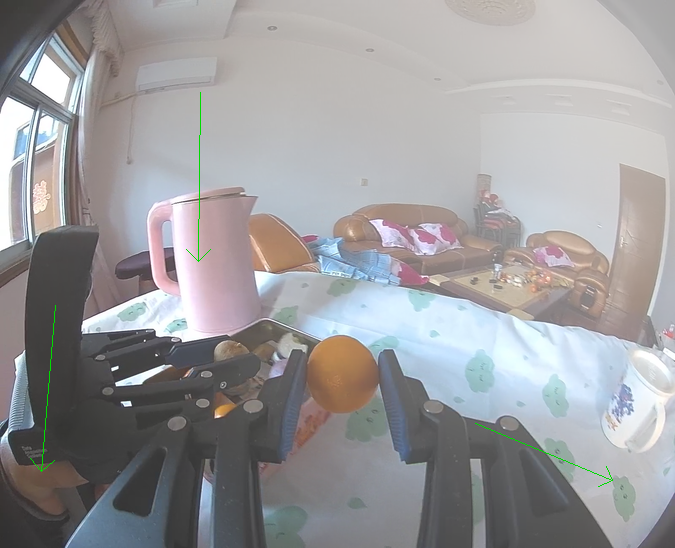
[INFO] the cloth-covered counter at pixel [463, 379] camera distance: 29 centimeters
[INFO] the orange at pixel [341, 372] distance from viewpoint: 11 centimeters
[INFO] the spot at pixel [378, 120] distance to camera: 265 centimeters
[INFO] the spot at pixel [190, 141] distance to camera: 182 centimeters
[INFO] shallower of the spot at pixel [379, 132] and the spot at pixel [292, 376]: the spot at pixel [292, 376]
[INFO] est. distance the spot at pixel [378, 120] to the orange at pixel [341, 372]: 334 centimeters
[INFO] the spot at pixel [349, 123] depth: 251 centimeters
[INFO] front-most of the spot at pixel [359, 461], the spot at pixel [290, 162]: the spot at pixel [359, 461]
